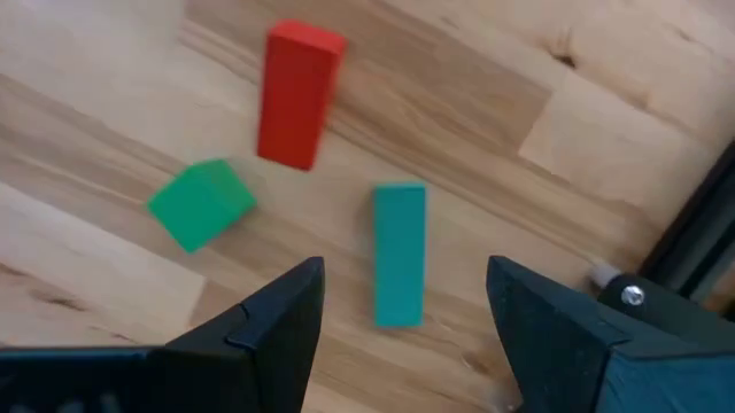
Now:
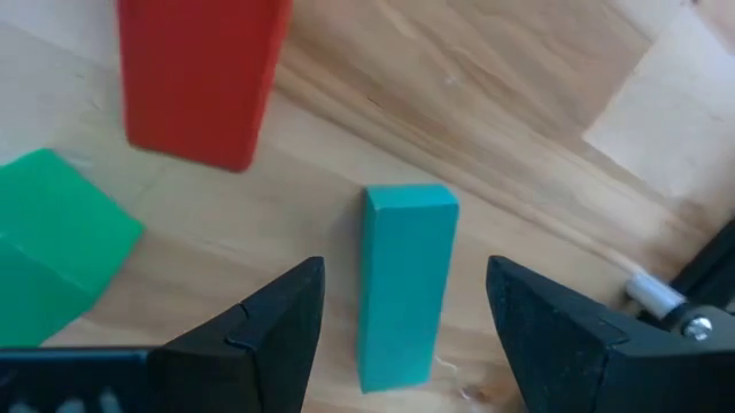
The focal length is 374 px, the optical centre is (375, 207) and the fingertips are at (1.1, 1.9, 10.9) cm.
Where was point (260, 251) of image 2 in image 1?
[317, 222]
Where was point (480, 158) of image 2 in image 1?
[445, 166]
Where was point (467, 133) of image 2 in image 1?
[436, 151]
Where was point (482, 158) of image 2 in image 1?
[447, 166]
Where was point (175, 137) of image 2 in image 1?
[279, 150]
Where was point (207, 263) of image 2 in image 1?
[287, 227]
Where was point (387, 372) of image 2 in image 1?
[391, 314]
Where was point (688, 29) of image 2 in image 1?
[577, 83]
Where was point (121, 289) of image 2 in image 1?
[238, 239]
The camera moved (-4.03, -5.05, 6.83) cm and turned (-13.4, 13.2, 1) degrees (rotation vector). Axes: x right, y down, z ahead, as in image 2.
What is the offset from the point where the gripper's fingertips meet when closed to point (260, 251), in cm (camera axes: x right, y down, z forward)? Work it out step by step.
In image 1: (317, 222)
Lens distortion: small
Without the rotation = (317, 222) rotated by (13.4, -13.2, -1) degrees = (221, 133)
Shift in y = 133 - 251 = -118 px
Pixels from centre = 133 - 207 = -74 px
Depth = (focal length * move down - pixels from centre * move ahead) / shift = (374 * (-5.05) - (-74) * 6.83) / (-118) = (-1888.7 - (-505.42)) / (-118) = -1383.28 / (-118) = 11.7 cm
Right of the camera = (x - centre x) * depth / focal length = (260 - 375) * 11.7 / 374 = -3.6 cm
Down from the camera = (y - centre y) * depth / focal length = (251 - 207) * 11.7 / 374 = 1.4 cm
From the fingertips = (right, down, depth) - fingertips = (-3.6, 1.4, 11.7) - (1.1, 1.9, 10.9) = (-4.7, -0.5, 0.8) cm
Would the fingertips close on that exact spot? maybe
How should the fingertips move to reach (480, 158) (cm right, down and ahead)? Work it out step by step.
In image 1: (445, 166)
Lens distortion: small
Without the rotation = (445, 166) rotated by (13.4, -13.2, -1) degrees = (358, 74)
Shift in x = 358 - 480 = -122 px
Pixels from centre = 358 - 375 = -17 px
Depth = (focal length * move right - pixels from centre * move ahead) / shift = (374 * (-4.03) - (-17) * 6.83) / (-122) = (-1507.22 - (-116.11)) / (-122) = -1391.11 / (-122) = 11.4 cm
Right of the camera = (x - centre x) * depth / focal length = (480 - 375) * 11.4 / 374 = 3.2 cm
Down from the camera = (y - centre y) * depth / focal length = (158 - 207) * 11.4 / 374 = -1.5 cm
From the fingertips = (right, down, depth) - fingertips = (3.2, -1.5, 11.4) - (1.1, 1.9, 10.9) = (2.1, -3.4, 0.5) cm
Would the fingertips close on that exact spot? no
